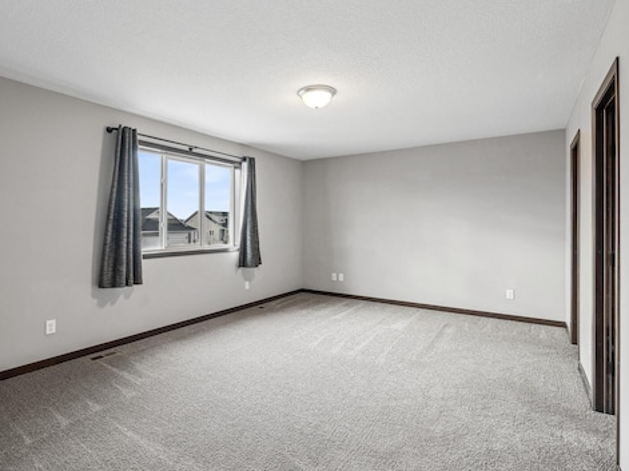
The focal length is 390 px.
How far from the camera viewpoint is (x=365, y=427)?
2483 millimetres

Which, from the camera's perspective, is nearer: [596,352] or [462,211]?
[596,352]

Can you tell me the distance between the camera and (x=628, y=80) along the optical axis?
6.12 ft

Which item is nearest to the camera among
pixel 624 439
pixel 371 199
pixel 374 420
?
pixel 624 439

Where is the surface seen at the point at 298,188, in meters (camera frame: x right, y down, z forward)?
(-0.30, -0.82, 6.87)

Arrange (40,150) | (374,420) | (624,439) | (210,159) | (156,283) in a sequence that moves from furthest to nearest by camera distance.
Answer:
1. (210,159)
2. (156,283)
3. (40,150)
4. (374,420)
5. (624,439)

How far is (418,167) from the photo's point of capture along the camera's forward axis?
5870 millimetres

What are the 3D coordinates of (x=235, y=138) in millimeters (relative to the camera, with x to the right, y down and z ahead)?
(-1064, -1302, 5164)

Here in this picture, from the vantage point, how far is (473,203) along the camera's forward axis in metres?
5.48

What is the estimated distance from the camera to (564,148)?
4.96 meters

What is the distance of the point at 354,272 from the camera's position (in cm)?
649

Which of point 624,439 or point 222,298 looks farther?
point 222,298

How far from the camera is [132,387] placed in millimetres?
2929

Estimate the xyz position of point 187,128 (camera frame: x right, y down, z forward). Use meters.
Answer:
(-1.54, -1.29, 4.63)

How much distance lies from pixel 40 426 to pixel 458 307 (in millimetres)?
4909

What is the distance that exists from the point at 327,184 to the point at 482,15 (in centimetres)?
452

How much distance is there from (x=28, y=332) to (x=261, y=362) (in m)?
1.98

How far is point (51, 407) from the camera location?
8.43 ft

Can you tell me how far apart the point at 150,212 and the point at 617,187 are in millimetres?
4026

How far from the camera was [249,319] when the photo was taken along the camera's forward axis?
5.01 m

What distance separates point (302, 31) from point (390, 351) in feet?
9.67

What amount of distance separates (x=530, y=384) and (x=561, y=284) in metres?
2.25
